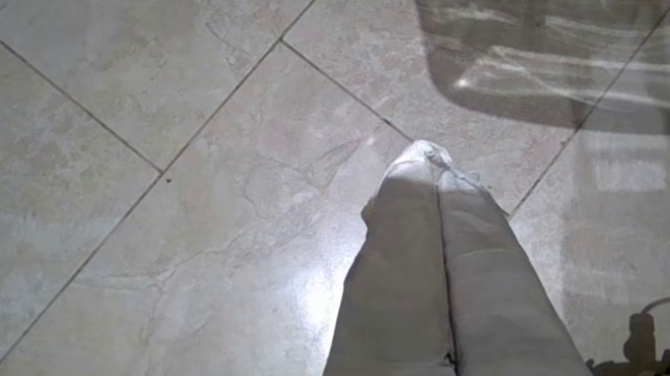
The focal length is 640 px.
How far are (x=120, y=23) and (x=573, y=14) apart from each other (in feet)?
1.777

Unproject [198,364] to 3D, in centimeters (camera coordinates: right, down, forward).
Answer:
(-14.8, 19.3, 70.1)

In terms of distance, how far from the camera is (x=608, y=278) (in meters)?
0.700

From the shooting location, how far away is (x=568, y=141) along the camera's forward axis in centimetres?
73.4

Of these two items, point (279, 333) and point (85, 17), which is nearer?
point (279, 333)

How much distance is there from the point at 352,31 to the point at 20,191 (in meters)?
0.422

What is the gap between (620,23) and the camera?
2.494 ft

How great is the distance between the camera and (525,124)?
74.1 centimetres

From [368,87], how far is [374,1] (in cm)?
10.8

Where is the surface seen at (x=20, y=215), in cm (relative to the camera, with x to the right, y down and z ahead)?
(-35.3, 3.1, 74.2)

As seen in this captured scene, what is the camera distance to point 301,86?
2.500ft

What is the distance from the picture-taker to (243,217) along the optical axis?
733mm

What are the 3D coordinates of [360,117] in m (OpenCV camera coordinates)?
(0.029, -0.081, 0.751)

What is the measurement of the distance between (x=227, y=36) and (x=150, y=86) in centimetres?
10.7

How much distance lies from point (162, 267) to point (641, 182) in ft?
1.819

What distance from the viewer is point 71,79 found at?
0.772m

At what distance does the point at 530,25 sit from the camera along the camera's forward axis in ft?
2.510

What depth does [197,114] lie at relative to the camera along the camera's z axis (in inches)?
29.88

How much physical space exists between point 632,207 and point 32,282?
681 mm
